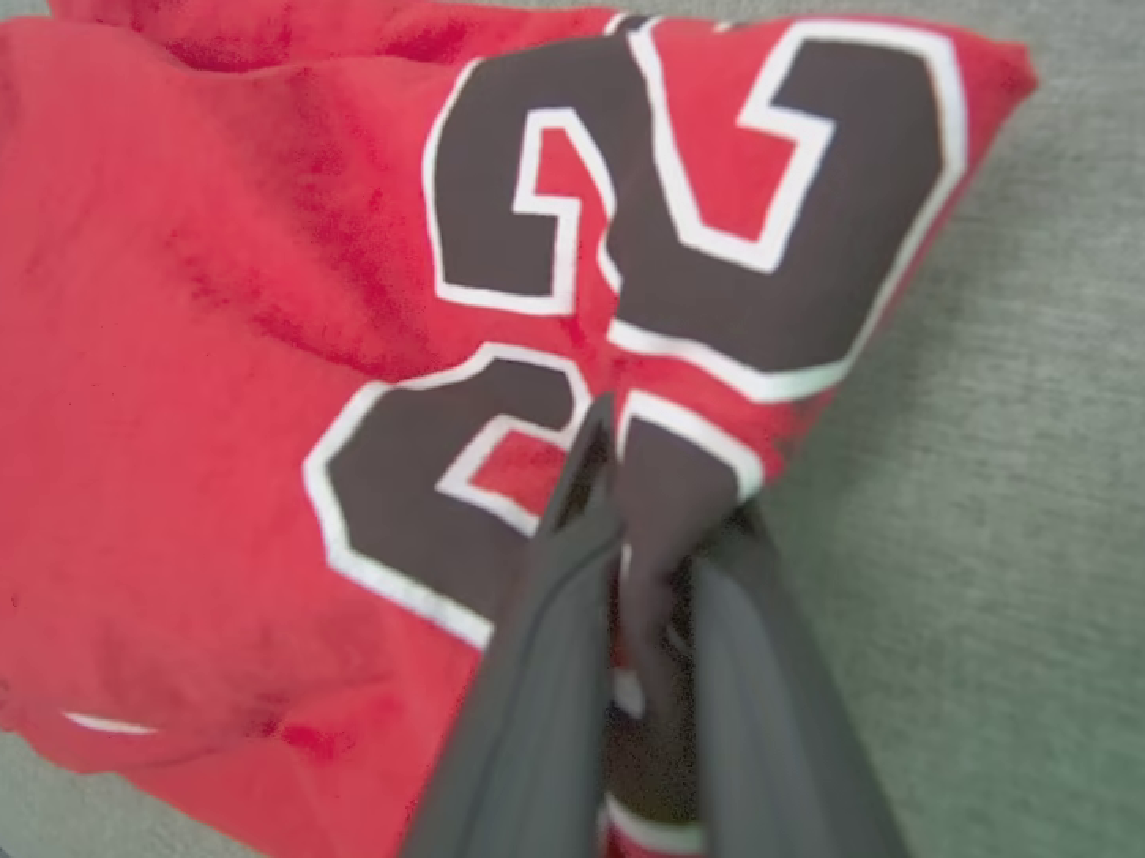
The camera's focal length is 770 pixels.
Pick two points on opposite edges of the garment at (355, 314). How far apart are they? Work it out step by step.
True size ~ 15.8 cm
Edges: (159, 798), (480, 7)
Apparent size = sqrt((480 - 159)**2 + (798 - 7)**2) = 854 px
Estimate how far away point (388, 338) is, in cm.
12.1
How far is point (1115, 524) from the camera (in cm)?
9.9
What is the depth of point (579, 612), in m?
0.070
